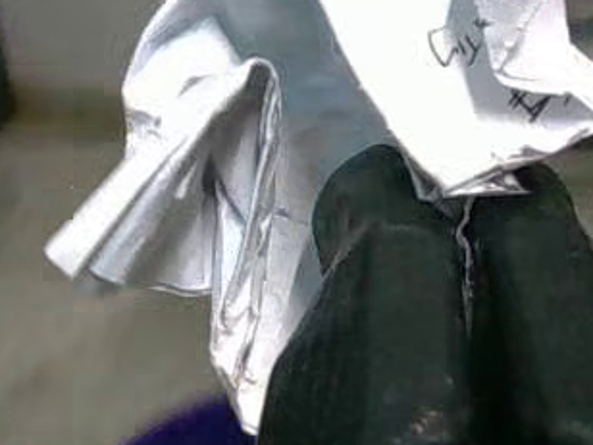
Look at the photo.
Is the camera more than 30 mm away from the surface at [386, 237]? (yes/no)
Yes.
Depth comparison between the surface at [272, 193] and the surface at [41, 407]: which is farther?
The surface at [41, 407].
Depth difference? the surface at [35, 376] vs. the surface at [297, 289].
Approx. 985 mm.
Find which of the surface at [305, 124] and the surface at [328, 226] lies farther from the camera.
The surface at [305, 124].
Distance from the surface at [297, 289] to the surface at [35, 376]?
Approx. 1059 mm.
